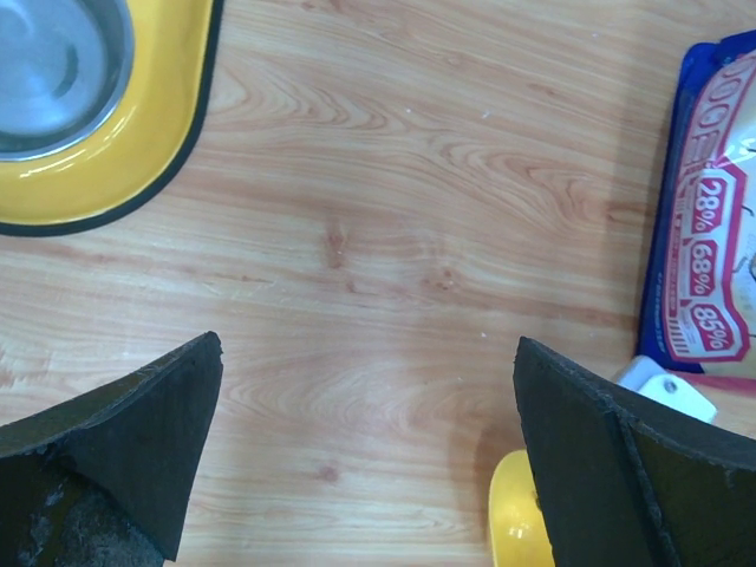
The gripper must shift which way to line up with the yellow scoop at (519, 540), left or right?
Right

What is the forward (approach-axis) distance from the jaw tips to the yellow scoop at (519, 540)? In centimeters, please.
About 1.9 cm

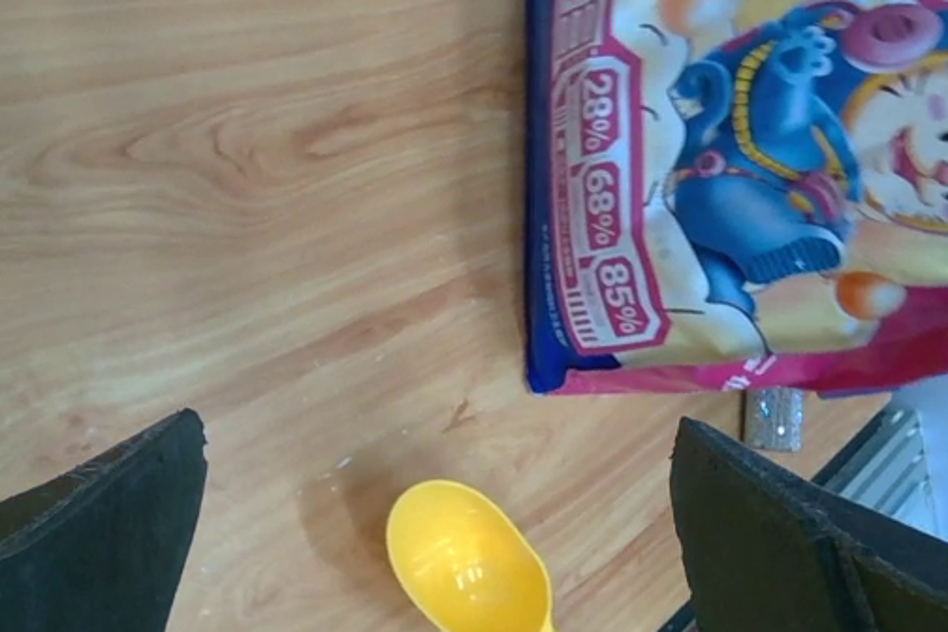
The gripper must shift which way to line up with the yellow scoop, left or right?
Right

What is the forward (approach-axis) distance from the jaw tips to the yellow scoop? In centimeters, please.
About 8.7 cm

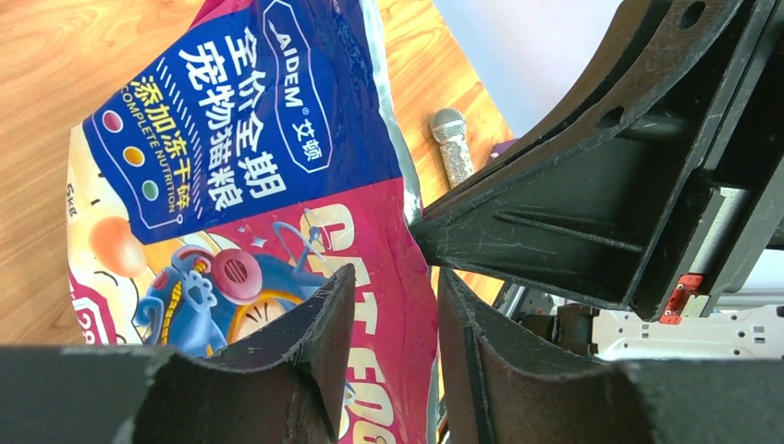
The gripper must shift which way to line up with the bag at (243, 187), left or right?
Left

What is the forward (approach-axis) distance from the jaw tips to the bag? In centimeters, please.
About 5.9 cm

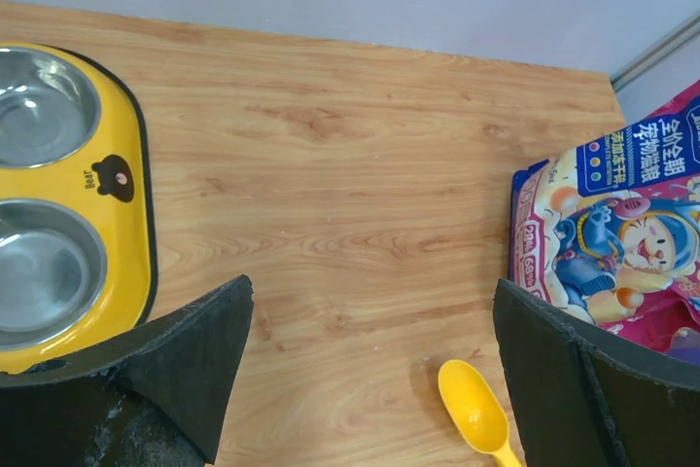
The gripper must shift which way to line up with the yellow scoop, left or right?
Right

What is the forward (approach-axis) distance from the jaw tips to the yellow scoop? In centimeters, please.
About 8.6 cm

